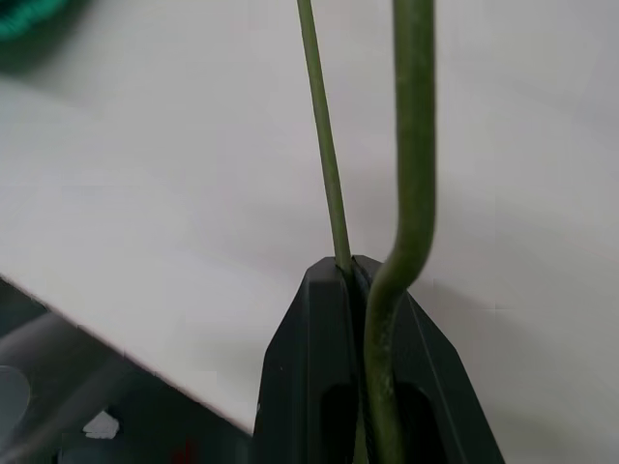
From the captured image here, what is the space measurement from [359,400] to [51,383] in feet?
1.043

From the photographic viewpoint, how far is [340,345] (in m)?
0.063

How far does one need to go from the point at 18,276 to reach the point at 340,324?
0.455 ft

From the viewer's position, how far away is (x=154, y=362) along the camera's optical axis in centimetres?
13.3

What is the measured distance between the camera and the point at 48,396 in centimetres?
28.4

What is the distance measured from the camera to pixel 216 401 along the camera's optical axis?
12.8 centimetres

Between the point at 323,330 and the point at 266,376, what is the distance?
1.2 cm

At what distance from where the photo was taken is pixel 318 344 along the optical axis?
6.3 centimetres

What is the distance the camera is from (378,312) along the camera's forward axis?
62 millimetres

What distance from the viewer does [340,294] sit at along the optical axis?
73mm

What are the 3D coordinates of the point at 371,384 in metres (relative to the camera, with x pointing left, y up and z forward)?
(-0.011, -0.025, 0.062)

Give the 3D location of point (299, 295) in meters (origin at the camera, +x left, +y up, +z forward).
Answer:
(0.001, -0.013, 0.075)

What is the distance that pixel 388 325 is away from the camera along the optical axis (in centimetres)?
6.3

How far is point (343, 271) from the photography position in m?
0.087

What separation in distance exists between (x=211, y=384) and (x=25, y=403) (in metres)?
0.235

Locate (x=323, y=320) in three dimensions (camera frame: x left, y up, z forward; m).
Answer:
(-0.003, -0.016, 0.067)
